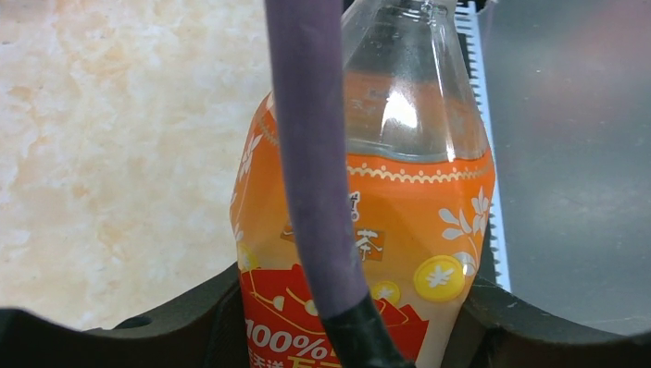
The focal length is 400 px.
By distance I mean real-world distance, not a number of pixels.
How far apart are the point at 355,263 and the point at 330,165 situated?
0.87 inches

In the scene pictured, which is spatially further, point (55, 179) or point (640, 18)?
point (640, 18)

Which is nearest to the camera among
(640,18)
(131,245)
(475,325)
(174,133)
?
(475,325)

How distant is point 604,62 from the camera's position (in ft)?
1.469

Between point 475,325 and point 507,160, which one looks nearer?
point 475,325

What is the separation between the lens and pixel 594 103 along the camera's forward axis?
1.397ft

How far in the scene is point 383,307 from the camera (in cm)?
8.9

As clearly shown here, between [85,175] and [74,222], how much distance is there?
42mm

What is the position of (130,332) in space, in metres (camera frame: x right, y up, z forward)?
(-0.033, -0.025, 0.068)

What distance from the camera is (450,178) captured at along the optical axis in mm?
86

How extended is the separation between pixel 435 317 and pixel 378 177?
3.5cm

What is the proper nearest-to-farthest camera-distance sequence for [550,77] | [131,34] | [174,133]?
[174,133] → [131,34] → [550,77]

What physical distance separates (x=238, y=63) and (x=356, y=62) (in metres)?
0.341

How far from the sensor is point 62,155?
357 millimetres

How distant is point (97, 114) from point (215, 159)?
11.5 centimetres

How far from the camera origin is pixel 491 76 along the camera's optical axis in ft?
1.394

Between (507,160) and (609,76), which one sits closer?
(507,160)

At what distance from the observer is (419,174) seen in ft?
0.277

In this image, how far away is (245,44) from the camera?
1.361 feet

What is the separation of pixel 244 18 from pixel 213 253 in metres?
0.247

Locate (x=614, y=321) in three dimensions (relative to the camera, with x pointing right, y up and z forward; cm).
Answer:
(26.1, -12.4, 34.1)

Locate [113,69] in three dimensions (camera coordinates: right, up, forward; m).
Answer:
(-0.200, 0.108, 0.391)

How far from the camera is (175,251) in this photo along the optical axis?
0.336 m
